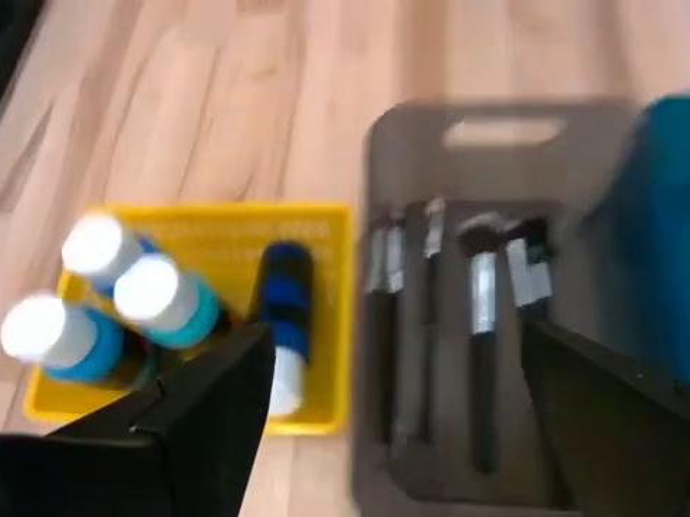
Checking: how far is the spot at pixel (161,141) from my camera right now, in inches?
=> 14.3
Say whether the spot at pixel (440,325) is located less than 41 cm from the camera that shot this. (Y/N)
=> Y
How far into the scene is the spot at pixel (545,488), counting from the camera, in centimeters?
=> 22.9
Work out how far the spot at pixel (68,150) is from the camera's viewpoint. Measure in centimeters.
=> 37.2
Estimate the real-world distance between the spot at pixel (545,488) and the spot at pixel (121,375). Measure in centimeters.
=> 21.6
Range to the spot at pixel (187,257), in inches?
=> 11.1
